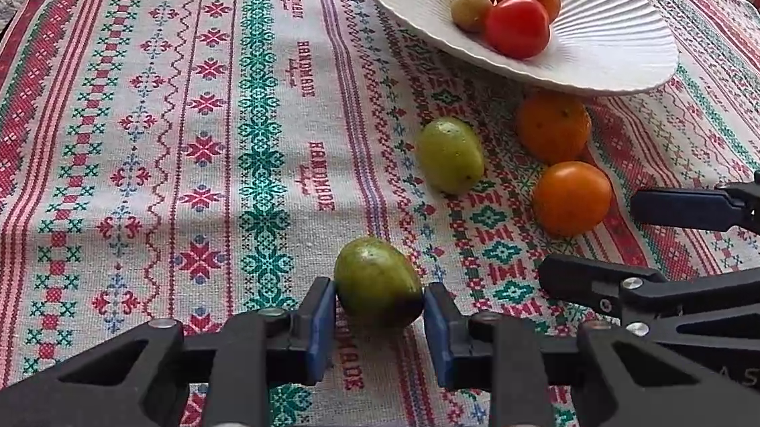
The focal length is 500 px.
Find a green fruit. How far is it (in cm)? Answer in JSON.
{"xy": [447, 145], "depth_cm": 20.2}
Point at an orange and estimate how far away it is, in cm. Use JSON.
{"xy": [574, 194], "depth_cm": 19.7}
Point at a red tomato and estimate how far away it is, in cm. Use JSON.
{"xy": [518, 25], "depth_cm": 26.5}
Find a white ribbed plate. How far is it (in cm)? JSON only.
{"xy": [612, 43], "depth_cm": 29.0}
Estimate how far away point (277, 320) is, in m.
0.109
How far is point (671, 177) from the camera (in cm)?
24.1
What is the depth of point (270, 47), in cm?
25.2
